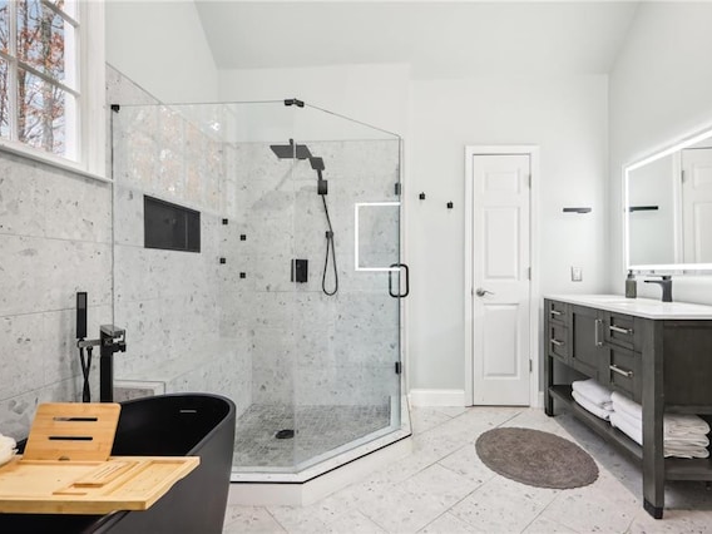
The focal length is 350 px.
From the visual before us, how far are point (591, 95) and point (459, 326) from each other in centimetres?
222

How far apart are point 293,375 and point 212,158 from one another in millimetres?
1615

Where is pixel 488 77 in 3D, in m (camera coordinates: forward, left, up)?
(2.84, -1.11, 1.59)

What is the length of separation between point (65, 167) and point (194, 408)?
1.15 metres

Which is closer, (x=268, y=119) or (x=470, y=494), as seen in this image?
(x=470, y=494)

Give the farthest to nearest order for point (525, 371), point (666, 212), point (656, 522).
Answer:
1. point (525, 371)
2. point (666, 212)
3. point (656, 522)

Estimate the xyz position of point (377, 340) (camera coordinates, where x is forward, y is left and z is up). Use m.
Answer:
(2.68, -0.18, -0.57)

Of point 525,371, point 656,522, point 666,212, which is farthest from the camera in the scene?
point 525,371

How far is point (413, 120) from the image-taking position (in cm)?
292

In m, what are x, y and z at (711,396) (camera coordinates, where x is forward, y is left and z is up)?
(1.45, -1.58, -0.58)

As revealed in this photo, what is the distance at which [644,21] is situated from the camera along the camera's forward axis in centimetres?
234

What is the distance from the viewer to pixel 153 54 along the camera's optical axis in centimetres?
221

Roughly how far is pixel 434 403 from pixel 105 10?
130 inches

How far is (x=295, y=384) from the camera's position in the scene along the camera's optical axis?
2351 mm

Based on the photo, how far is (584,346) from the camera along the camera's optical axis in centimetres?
209

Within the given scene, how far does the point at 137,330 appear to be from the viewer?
1981 millimetres

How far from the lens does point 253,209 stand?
7.91ft

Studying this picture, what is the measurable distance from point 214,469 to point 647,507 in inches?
75.6

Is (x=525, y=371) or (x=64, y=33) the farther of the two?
(x=525, y=371)

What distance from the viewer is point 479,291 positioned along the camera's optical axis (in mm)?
2851

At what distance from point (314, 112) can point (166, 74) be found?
0.97 metres

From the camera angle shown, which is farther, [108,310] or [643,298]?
[643,298]

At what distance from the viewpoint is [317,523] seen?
1538mm
